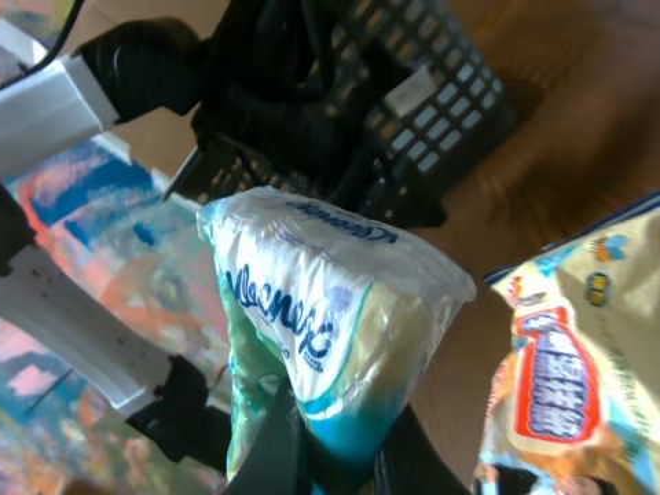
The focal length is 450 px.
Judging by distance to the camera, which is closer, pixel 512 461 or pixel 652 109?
pixel 512 461

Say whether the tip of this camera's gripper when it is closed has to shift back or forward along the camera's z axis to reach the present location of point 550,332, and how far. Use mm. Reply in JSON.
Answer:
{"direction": "forward", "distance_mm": 170}

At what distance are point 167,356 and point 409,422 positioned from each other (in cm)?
49.0

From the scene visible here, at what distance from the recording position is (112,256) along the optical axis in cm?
105.4

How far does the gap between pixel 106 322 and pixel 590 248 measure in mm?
438

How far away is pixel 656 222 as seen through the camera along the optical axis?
0.246 metres

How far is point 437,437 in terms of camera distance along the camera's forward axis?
1.154ft

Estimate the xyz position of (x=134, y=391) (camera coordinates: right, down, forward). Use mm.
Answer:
(-204, 150, 461)

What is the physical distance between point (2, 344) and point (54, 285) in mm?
990

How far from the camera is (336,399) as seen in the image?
71mm

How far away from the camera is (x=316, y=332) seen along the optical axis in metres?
0.075

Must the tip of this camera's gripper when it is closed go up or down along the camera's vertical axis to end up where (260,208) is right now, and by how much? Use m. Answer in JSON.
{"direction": "up", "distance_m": 0.043}

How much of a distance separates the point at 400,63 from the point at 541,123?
241 millimetres

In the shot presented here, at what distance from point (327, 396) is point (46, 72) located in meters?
0.348

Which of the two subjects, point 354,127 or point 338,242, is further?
point 354,127

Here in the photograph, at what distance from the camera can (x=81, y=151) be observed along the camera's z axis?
936mm

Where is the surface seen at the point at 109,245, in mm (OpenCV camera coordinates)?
(-518, -5, 1040)

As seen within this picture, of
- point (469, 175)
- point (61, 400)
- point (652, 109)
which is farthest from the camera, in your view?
point (61, 400)

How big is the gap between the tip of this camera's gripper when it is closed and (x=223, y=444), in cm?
48.6

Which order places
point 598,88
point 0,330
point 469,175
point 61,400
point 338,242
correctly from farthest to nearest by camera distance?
point 61,400
point 0,330
point 469,175
point 598,88
point 338,242

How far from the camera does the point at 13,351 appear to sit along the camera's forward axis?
118.6 centimetres

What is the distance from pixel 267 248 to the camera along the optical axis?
0.088m

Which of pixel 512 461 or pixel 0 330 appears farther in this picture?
pixel 0 330

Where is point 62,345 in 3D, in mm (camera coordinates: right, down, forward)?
(-261, 96, 432)

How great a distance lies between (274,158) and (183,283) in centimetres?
82.6

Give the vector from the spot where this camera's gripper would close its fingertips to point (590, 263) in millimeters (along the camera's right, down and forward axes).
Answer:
(149, -25, 159)

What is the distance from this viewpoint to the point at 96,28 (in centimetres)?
79.3
